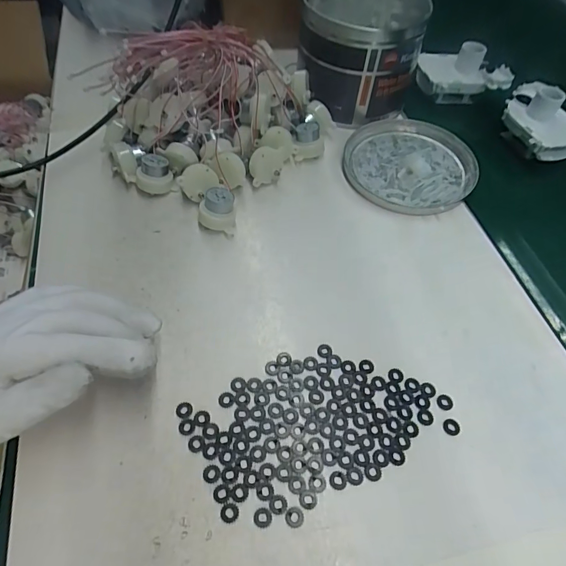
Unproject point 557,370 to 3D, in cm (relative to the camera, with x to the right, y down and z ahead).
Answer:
(20.0, 6.3, 29.3)

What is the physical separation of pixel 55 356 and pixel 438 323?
256 millimetres

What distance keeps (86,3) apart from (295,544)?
1.980 ft

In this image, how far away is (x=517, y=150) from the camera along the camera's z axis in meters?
0.460

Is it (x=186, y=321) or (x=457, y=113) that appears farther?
(x=457, y=113)

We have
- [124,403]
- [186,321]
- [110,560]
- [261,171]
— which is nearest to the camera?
[110,560]

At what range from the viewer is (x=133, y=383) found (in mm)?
270

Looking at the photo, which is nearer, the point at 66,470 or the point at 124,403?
the point at 66,470

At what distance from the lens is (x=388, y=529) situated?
0.231 metres

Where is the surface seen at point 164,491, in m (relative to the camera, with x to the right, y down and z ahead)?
(-0.070, 0.122, 0.236)

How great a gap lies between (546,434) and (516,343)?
0.067 metres

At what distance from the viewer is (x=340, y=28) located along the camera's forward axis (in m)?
0.370

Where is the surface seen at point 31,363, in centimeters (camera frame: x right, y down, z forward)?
(-13.5, 4.3, 21.5)

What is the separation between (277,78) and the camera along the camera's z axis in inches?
15.10

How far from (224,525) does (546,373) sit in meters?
0.245

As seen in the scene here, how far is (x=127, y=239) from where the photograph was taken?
0.337 metres

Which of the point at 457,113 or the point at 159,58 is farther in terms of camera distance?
the point at 457,113

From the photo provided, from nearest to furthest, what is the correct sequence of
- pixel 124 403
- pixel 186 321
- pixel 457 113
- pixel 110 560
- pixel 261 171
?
1. pixel 110 560
2. pixel 124 403
3. pixel 186 321
4. pixel 261 171
5. pixel 457 113

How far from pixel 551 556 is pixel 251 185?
0.342m

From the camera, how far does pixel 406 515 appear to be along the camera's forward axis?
235 millimetres

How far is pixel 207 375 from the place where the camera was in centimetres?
27.9

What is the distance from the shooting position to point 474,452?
25.8cm

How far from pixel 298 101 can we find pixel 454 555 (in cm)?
39.5
